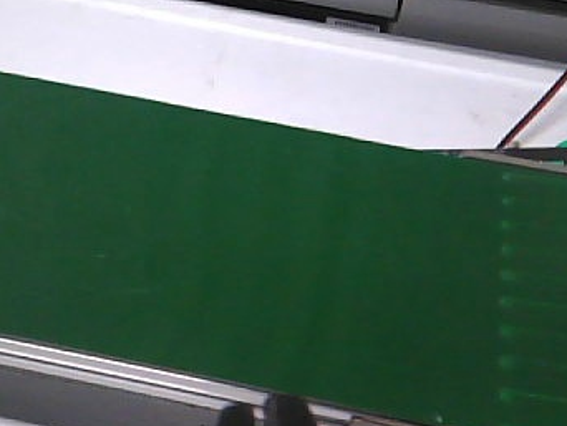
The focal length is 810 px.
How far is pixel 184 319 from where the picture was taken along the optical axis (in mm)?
326

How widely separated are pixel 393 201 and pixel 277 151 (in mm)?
61

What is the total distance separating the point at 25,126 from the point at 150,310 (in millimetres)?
123

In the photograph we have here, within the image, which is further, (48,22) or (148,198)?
(48,22)

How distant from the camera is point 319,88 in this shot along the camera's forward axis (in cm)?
53.4

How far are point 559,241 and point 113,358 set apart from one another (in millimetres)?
202

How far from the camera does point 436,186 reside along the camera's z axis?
0.386 meters

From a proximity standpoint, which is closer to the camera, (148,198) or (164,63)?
(148,198)

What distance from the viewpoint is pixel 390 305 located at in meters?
0.339

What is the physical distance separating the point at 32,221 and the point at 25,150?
0.144ft

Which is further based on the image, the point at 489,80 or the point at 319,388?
the point at 489,80

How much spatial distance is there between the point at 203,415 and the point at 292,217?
9.7cm

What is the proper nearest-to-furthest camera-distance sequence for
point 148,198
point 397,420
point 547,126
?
point 397,420, point 148,198, point 547,126

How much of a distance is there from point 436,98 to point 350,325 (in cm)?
25.0

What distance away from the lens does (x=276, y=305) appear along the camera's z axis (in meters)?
0.334

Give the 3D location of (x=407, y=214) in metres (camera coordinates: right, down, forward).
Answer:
(0.056, 0.001, 0.373)

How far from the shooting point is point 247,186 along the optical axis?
37.6 centimetres

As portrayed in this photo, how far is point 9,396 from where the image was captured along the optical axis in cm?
35.5

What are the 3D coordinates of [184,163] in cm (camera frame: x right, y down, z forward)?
(-4.6, -2.3, 38.2)

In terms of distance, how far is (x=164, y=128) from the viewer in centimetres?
39.6

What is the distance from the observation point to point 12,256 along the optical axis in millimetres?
338

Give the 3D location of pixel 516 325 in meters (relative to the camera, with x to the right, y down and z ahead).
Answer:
(0.096, 0.046, 0.338)

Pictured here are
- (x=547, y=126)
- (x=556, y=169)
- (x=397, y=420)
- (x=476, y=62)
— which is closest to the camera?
(x=397, y=420)
